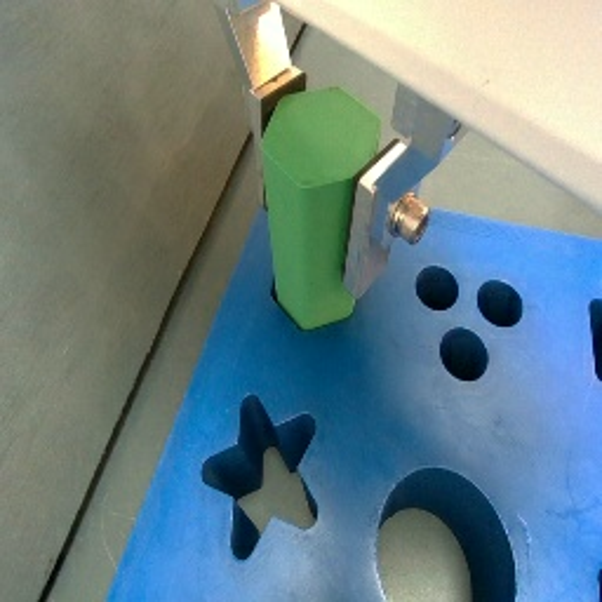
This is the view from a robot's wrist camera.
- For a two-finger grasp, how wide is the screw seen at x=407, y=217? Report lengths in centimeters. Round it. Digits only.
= 1
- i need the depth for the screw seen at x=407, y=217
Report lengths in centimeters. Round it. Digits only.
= 11
